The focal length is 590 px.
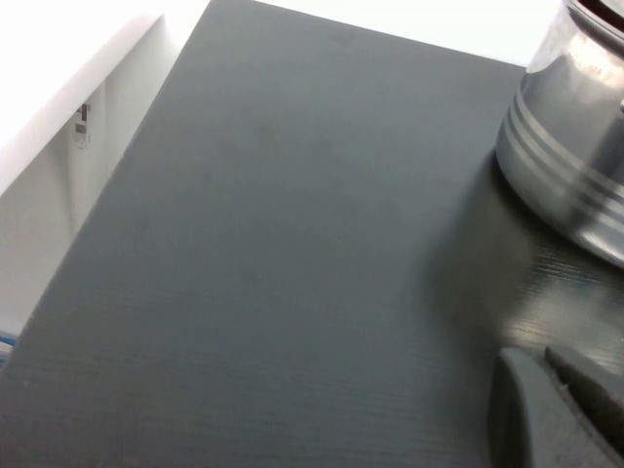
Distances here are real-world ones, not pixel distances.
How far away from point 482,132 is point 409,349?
22.7cm

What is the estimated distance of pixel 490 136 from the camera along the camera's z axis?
0.43 metres

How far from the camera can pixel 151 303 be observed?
24.9 cm

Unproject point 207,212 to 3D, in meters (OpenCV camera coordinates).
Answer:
(-0.051, -0.018, 0.298)

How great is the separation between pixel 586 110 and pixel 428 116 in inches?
5.80

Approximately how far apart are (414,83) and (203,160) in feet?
0.72

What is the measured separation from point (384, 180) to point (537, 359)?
26.6 centimetres

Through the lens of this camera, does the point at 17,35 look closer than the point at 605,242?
No

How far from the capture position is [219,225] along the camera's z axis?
0.29 meters

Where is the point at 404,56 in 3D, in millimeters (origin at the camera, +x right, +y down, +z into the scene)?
(81, -163, 506)

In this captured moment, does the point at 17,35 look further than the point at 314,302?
Yes

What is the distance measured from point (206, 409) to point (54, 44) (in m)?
0.34

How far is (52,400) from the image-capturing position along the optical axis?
8.18 inches

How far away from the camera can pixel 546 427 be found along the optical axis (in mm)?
82

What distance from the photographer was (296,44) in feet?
1.52

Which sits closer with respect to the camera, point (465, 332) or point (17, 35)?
point (465, 332)

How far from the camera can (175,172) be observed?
0.31m

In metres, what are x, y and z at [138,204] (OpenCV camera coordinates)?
(-0.083, -0.021, 0.289)

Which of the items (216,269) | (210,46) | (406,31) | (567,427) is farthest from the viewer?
(406,31)

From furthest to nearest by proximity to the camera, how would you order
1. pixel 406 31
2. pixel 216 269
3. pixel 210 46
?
1. pixel 406 31
2. pixel 210 46
3. pixel 216 269

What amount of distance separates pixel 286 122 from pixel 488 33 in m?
0.27

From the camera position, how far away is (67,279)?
247 mm

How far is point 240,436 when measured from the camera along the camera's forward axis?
0.22 m
